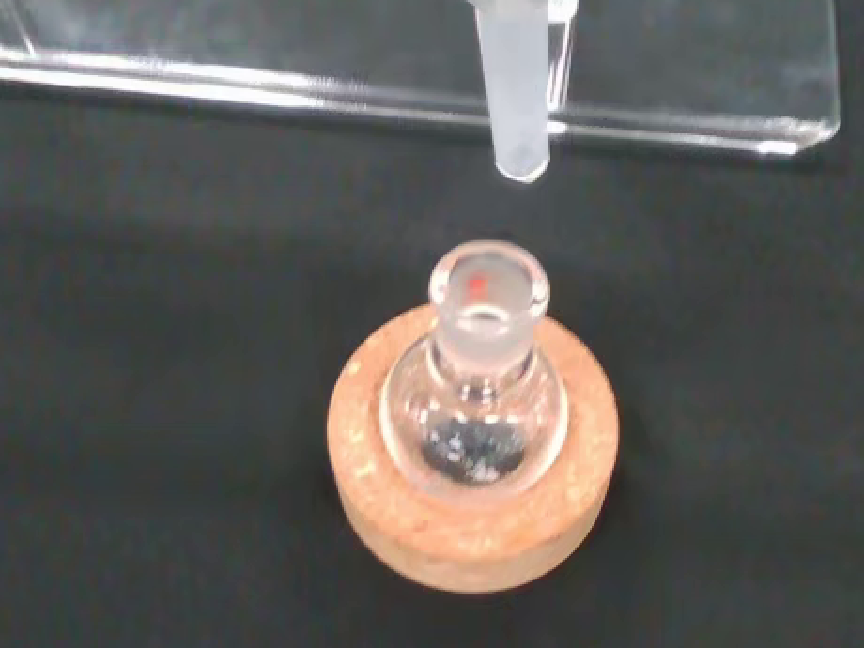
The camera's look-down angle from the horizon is 59°.
